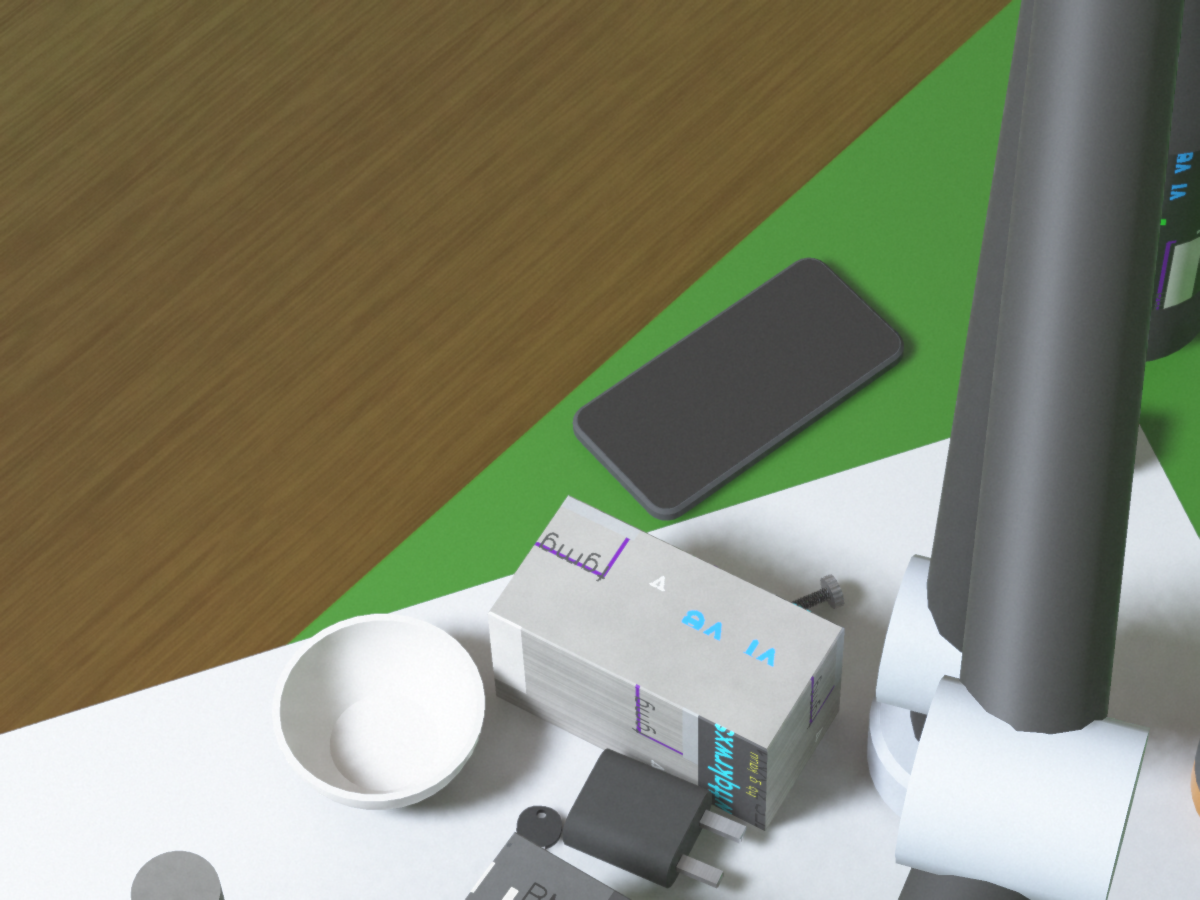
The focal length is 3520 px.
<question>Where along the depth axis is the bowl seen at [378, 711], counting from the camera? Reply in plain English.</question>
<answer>That's 1.46 meters.</answer>
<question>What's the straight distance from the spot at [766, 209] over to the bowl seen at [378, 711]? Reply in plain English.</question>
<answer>About 1.04 meters.</answer>
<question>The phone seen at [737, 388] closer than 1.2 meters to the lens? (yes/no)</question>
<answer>no</answer>
